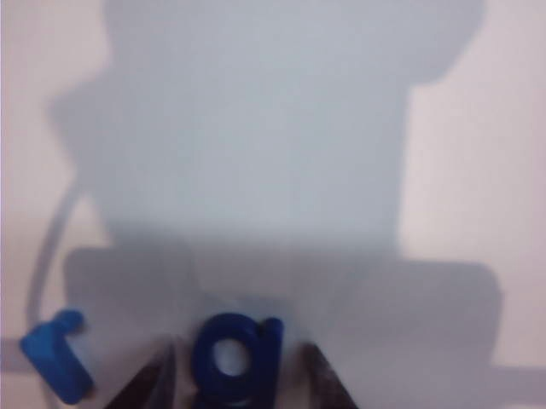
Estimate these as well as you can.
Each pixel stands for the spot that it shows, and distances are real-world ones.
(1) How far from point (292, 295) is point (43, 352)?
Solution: Best guess: 6.7 cm.
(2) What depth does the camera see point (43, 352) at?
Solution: 10.1 cm from the camera.
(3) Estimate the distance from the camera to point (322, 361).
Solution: 8.9 cm.
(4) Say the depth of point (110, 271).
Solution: Close to 10.0 cm.
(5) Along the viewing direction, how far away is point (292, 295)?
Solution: Estimated at 9.8 cm.
